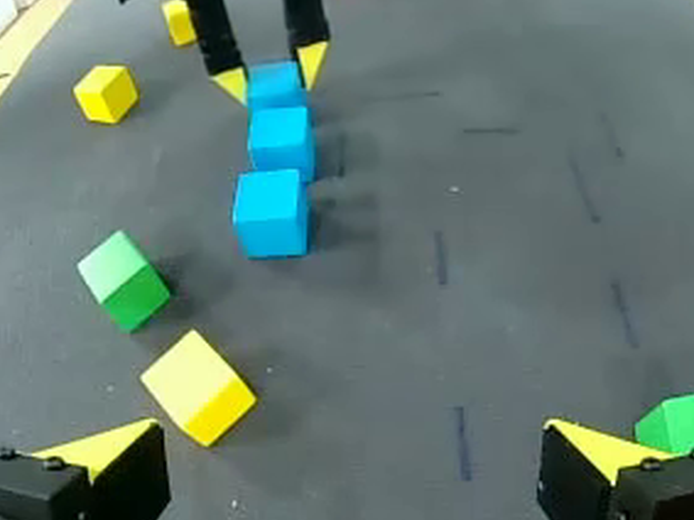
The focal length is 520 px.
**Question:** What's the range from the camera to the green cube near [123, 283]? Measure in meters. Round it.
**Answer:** 0.21 m

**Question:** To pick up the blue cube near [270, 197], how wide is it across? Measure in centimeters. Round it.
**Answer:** 3 cm

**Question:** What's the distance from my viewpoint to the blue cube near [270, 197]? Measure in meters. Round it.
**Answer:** 0.24 m

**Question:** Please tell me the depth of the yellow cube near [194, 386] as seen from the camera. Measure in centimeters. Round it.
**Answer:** 18 cm

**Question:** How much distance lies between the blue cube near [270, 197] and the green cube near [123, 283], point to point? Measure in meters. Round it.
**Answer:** 0.08 m

